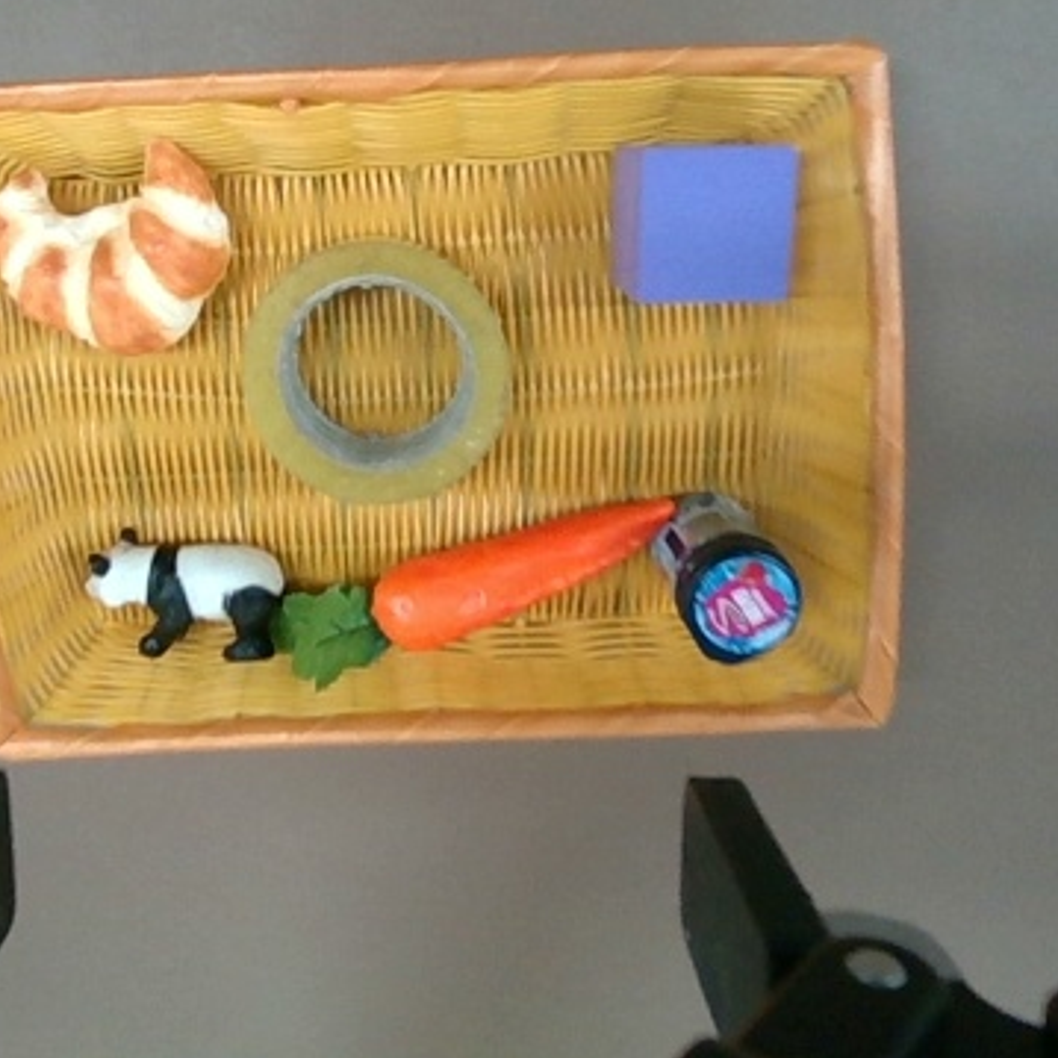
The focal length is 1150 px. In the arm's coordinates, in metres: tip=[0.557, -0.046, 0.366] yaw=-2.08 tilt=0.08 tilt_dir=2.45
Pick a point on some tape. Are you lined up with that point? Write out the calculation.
Tape: at (340, 461)
Going straight down, the gripper lands at: (408, 416)
Gap right in the picture ≈ -0.028 m
Gap up in the picture ≈ -0.011 m
Picture right, in the arm's axes = (cos(yaw), sin(yaw)) = (cos(-2.08), sin(-2.08)) = (-0.487, -0.873)
Picture up, in the arm's axes = (-sin(yaw), cos(yaw)) = (0.873, -0.487)
Move = gap right × picture right + gap up × picture up = -0.028 × (-0.487, -0.873) + (-0.011) × (0.873, -0.487) = (0.004, 0.030) m
Goal = tip + move = (0.557, -0.046) + (0.004, 0.030) = (0.561, -0.016) m
Length of the move = √(0.004² + 0.030²) = 0.030 m
Lined up (within 0.02 m)? 0.030 ≥ 0.02, so no
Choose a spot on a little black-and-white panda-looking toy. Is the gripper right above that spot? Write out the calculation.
Little black-and-white panda-looking toy: at (190, 584)
Going straight down, the gripper lands at: (408, 416)
Gap right in the picture ≈ -0.099 m
Gap up in the picture ≈ -0.070 m
Picture right, in the arm's axes = (cos(yaw), sin(yaw)) = (cos(-2.08), sin(-2.08)) = (-0.487, -0.873)
Picture up, in the arm's axes = (-sin(yaw), cos(yaw)) = (0.873, -0.487)
Move = gap right × picture right + gap up × picture up = -0.099 × (-0.487, -0.873) + (-0.070) × (0.873, -0.487) = (-0.013, 0.121) m
Goal = tip + move = (0.557, -0.046) + (-0.013, 0.121) = (0.544, 0.075) m
Length of the move = √((-0.013)² + 0.121²) = 0.122 m
Lined up (within 0.02 m)? 0.122 ≥ 0.02, so no
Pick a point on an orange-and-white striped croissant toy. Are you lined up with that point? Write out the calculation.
Orange-and-white striped croissant toy: at (119, 275)
Going straight down, the gripper lands at: (408, 416)
Gap right in the picture ≈ -0.116 m
Gap up in the picture ≈ 0.068 m
Picture right, in the arm's axes = (cos(yaw), sin(yaw)) = (cos(-2.08), sin(-2.08)) = (-0.487, -0.873)
Picture up, in the arm's axes = (-sin(yaw), cos(yaw)) = (0.873, -0.487)
Move = gap right × picture right + gap up × picture up = -0.116 × (-0.487, -0.873) + 0.068 × (0.873, -0.487) = (0.116, 0.068) m
Goal = tip + move = (0.557, -0.046) + (0.116, 0.068) = (0.673, 0.022) m
Length of the move = √(0.116² + 0.068²) = 0.134 m
Lined up (within 0.02 m)? 0.134 ≥ 0.02, so no
